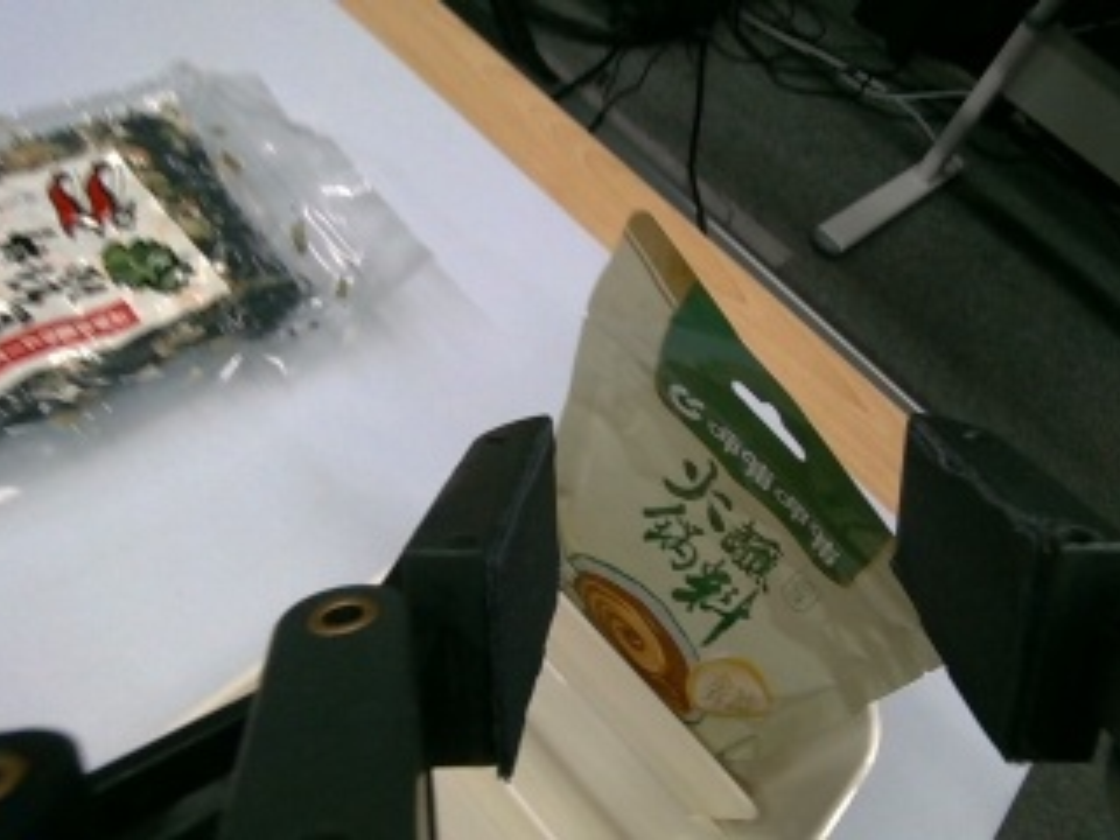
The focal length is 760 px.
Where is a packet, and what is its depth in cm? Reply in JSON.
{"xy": [729, 579], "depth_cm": 21.1}
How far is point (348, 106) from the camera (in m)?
0.41
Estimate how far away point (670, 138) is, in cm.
151.7
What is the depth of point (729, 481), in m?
0.20
